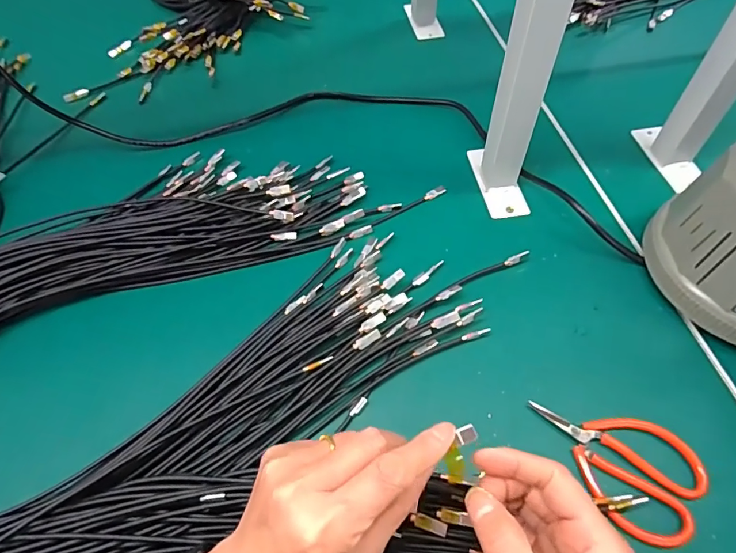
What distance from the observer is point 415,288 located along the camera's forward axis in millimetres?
411

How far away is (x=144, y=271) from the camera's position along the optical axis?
42.9cm

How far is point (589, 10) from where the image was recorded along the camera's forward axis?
2.128 ft

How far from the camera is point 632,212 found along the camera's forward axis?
1.485 feet

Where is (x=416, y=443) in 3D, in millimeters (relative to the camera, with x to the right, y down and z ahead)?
(23, 81, 228)

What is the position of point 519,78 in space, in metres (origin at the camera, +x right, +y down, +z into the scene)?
(0.122, -0.160, 0.365)

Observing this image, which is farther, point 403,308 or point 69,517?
point 403,308

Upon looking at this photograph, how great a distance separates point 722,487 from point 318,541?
0.286 metres

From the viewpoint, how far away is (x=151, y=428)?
0.348m

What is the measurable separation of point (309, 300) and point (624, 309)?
10.58 inches

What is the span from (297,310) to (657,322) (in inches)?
11.88

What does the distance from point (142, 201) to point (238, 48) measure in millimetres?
301

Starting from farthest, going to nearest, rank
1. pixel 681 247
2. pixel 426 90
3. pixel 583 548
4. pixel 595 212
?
pixel 426 90 → pixel 595 212 → pixel 681 247 → pixel 583 548

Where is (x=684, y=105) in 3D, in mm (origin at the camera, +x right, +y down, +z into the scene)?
(305, -166, 442)

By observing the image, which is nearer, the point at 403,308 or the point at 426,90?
the point at 403,308

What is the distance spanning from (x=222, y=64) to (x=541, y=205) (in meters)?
0.478

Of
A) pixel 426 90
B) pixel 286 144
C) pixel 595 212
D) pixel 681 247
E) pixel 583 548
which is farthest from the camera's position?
pixel 426 90

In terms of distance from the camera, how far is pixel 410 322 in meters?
0.390

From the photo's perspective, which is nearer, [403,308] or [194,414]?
[194,414]

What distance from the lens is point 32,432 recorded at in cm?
39.8

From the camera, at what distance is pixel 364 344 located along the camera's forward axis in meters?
0.375

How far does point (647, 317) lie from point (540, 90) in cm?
20.9

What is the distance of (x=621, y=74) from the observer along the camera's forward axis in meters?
0.582
